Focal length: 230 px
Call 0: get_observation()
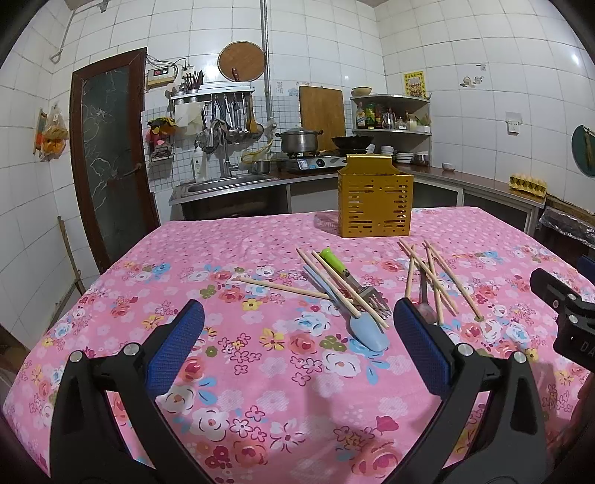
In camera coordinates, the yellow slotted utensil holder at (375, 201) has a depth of 43.2 cm.
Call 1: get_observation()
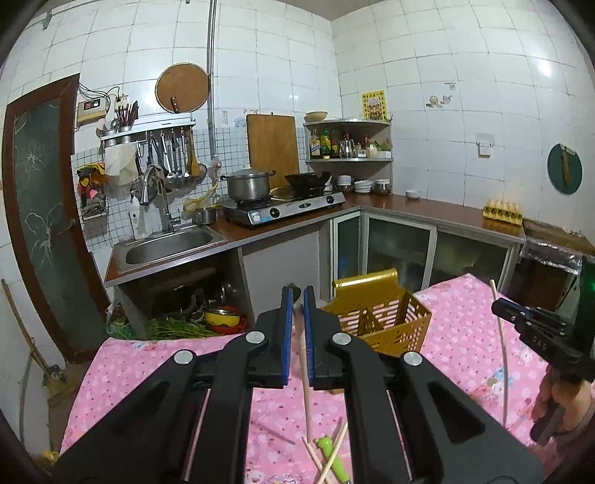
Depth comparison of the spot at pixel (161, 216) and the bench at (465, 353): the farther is the spot at pixel (161, 216).
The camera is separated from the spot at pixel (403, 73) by 141.0 cm.
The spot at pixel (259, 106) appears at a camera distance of 147.5 cm.
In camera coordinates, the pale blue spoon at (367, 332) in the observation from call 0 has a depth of 21.4 cm.
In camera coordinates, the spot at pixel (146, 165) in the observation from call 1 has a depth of 107.1 cm.
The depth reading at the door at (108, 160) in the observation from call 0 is 113.3 cm.
